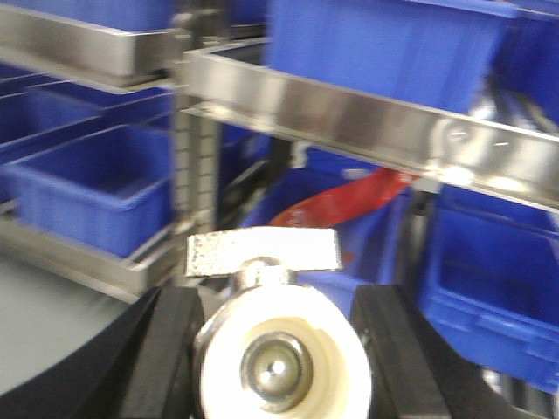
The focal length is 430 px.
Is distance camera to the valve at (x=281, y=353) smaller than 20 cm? Yes
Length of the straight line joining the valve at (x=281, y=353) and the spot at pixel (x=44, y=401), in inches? 1.9 in
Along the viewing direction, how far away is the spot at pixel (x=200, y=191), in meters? 0.993 m
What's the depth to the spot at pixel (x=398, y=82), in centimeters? 63.6 cm
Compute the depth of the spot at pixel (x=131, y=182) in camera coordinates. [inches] 57.5 in
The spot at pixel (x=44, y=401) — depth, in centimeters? 6.6 cm
